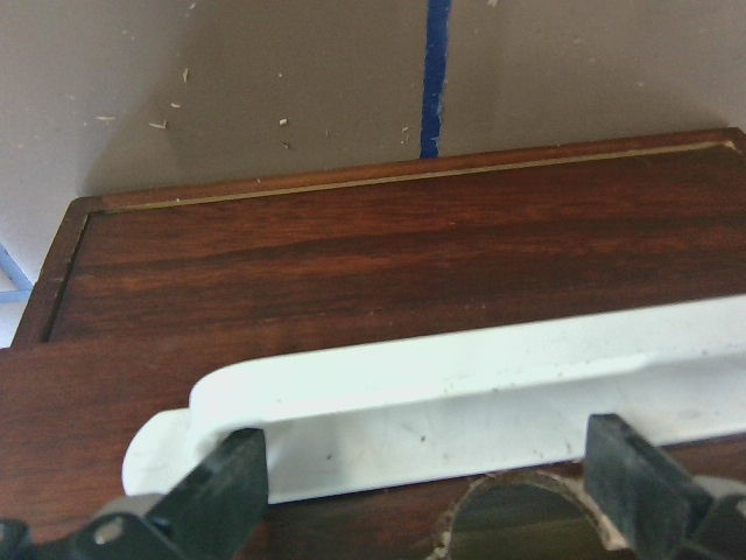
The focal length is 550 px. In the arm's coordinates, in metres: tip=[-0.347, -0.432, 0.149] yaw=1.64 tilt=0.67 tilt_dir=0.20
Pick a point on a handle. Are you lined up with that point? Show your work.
Handle: at (466, 392)
Where the gripper would land if lowered vertically: (418, 390)
Offset right in the image ≈ 0.015 m
Offset up in the image ≈ 0.000 m
Image right, in the arm's axes = (cos(yaw), sin(yaw)) = (cos(1.64), sin(1.64)) = (-0.069, 0.998)
Image up, in the arm's axes = (-sin(yaw), cos(yaw)) = (-0.998, -0.069)
Move = offset right × image right + offset up × image up = 0.015 × (-0.069, 0.998) + 0.000 × (-0.998, -0.069) = (-0.001, 0.015) m
Target = tip + move = (-0.347, -0.432) + (-0.001, 0.015) = (-0.348, -0.417) m
Length of the move = √((-0.001)² + 0.015²) = 0.015 m
Lined up (within 0.02 m)? 0.015 < 0.02, so yes
